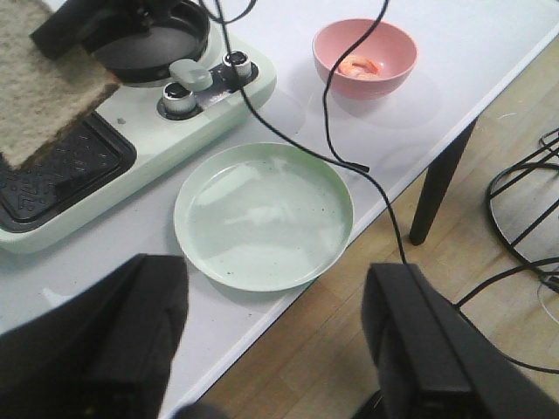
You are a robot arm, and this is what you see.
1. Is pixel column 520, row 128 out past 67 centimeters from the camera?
yes
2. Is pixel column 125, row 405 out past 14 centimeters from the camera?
no
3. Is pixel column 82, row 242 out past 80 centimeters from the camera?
no
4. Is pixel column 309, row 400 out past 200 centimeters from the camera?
no
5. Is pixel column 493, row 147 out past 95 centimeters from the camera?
yes
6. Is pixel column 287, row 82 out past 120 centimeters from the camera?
no
